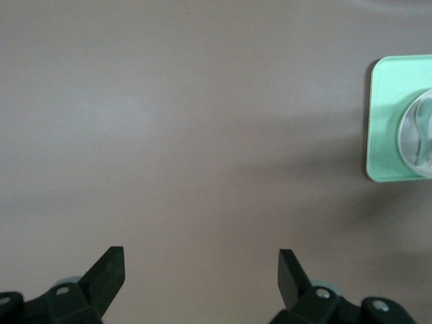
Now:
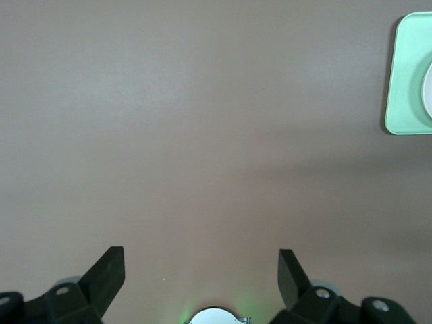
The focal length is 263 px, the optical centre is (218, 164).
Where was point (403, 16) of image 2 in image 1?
[377, 60]
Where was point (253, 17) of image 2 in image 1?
[220, 61]
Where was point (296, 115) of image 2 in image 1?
[271, 164]
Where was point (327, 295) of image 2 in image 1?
on the gripper
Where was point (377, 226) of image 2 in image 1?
[363, 277]
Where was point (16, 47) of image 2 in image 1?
out of view
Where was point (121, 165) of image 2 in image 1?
[79, 224]
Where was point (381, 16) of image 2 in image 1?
[355, 60]
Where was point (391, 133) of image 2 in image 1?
[373, 179]
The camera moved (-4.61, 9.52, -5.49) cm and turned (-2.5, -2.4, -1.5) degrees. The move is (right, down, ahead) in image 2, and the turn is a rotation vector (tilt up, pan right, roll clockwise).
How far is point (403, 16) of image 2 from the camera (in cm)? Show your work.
Same point in image 1: (377, 60)
Lens distortion: small
With the camera's turn undone = (377, 60) rotated by (2.5, 2.4, 1.5) degrees = (399, 48)
Parallax in y = 48 - 16 = 32 px
Pixels from centre = 48 - 164 = -116 px
Depth = (focal length * move down - pixels from centre * move ahead) / parallax = (263 * 9.52 - (-116) * (-5.49)) / 32 = (2503.76 - 636.84) / 32 = 1866.92 / 32 = 58.3 cm
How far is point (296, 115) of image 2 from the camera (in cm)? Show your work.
Same point in image 1: (271, 164)
Lens distortion: small
With the camera's turn undone = (271, 164) rotated by (2.5, 2.4, 1.5) degrees = (283, 154)
Parallax in y = 154 - 115 = 39 px
Pixels from centre = 154 - 164 = -10 px
Depth = (focal length * move down - pixels from centre * move ahead) / parallax = (263 * 9.52 - (-10) * (-5.49)) / 39 = (2503.76 - 54.9) / 39 = 2448.86 / 39 = 62.8 cm
